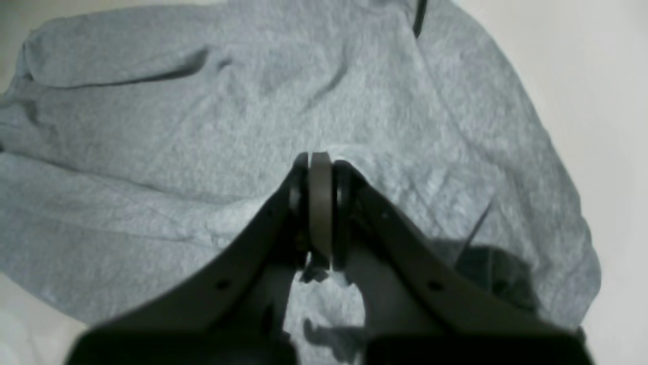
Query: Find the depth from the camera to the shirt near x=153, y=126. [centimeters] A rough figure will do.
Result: 29 centimeters
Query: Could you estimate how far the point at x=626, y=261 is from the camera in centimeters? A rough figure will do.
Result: 16 centimeters
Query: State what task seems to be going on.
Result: The gripper seems to be handling a crumpled piece of clothing, perhaps to fold or straighten it.
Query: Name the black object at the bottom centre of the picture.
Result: a robot gripper
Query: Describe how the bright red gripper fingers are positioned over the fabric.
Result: The gripper fingers are black, not bright red, and they reach up from the bottom to the middle of the fabric.
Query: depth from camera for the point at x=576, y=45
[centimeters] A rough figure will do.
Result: 21 centimeters
